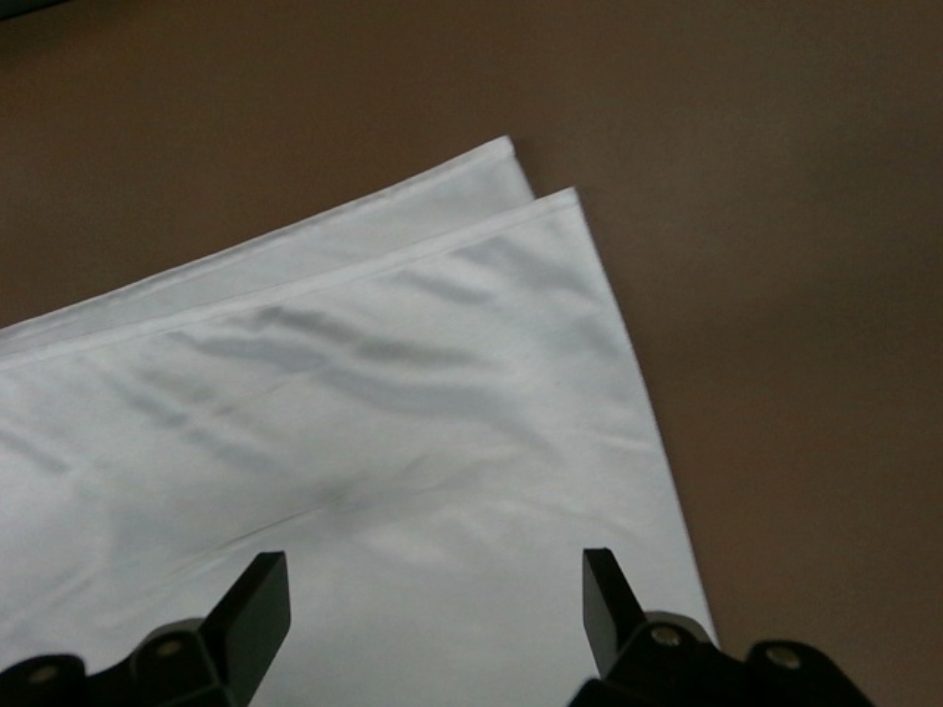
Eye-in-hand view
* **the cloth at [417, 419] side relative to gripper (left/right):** left
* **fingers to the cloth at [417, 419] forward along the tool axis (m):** 0.19
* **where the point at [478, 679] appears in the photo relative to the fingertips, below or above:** below
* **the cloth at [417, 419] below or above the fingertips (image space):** above
